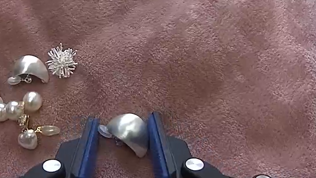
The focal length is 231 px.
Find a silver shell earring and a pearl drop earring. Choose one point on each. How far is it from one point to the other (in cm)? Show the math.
Silver shell earring: pixel (130, 128), depth ≈ 11.0 cm
Pearl drop earring: pixel (28, 138), depth ≈ 11.5 cm
Difference in the image plane ≈ 5.6 cm
Depth difference = 11.5 - 11.0 = 0.5 cm
Straight-line distance = √(difference in the image plane² + depth difference²) = √(5.6² + 0.5²) = 5.6 cm
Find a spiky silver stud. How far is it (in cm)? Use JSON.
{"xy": [61, 60], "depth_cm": 14.2}
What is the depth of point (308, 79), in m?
0.111
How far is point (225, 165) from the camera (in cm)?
9.7
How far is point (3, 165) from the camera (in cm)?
10.9
